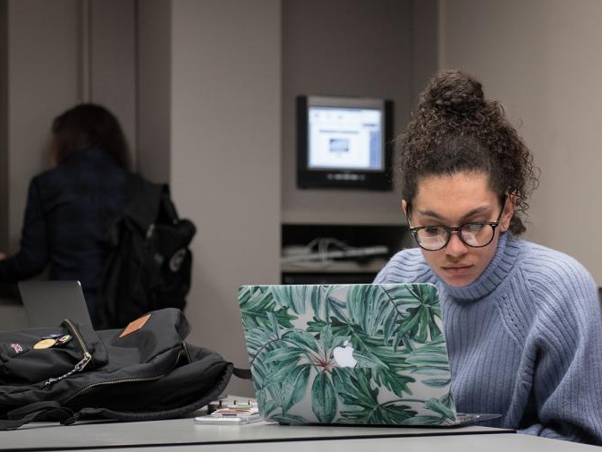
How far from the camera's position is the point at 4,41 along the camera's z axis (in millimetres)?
4416

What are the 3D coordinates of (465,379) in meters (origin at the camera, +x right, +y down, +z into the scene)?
(0.31, 0.29, 1.92)

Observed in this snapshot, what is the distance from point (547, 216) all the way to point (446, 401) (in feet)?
6.67

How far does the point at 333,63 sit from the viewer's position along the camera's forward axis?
465cm

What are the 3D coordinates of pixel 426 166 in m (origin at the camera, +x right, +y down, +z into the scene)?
(0.23, -0.11, 1.91)

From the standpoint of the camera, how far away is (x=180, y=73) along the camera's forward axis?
13.5 ft

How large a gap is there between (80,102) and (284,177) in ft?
3.07

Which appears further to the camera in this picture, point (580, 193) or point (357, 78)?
point (357, 78)

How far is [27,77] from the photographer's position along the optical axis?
434 cm

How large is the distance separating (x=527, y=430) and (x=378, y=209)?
9.81 feet

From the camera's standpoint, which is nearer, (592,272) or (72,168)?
(592,272)

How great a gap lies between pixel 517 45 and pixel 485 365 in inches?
79.8

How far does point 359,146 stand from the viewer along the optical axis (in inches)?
184

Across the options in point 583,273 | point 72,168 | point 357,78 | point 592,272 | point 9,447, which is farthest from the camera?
point 357,78

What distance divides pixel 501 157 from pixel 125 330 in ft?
2.65

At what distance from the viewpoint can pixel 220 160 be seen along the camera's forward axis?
165 inches

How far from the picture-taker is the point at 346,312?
151 cm

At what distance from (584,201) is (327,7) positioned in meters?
1.86

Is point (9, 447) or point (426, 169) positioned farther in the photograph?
point (426, 169)

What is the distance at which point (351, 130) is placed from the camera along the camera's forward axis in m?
4.64

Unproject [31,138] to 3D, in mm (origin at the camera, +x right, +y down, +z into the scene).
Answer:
(-1134, -369, 4339)

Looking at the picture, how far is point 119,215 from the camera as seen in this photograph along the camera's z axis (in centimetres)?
386

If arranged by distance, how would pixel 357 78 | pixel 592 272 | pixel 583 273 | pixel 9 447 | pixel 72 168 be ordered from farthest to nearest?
pixel 357 78
pixel 72 168
pixel 592 272
pixel 583 273
pixel 9 447
